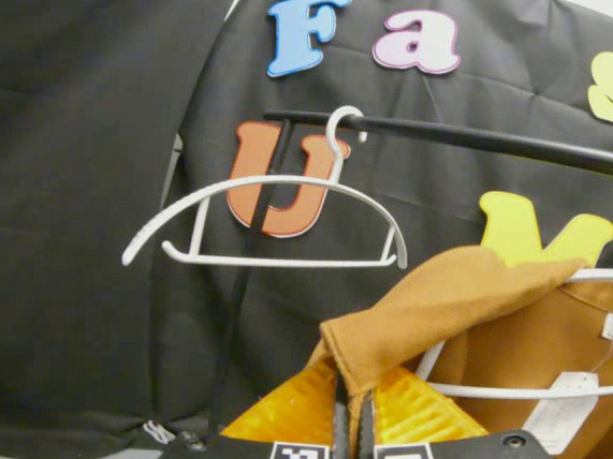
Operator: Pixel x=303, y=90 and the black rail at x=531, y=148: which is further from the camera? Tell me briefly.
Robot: That's pixel x=303, y=90.
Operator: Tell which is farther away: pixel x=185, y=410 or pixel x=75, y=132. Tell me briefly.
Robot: Pixel x=185, y=410.
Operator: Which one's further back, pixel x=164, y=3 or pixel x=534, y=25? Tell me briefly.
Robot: Pixel x=164, y=3 is farther.
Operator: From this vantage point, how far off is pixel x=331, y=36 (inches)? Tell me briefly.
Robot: It's roughly 31.5 in from the lens.
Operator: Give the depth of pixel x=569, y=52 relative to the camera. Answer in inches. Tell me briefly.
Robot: Looks like 21.6 in.
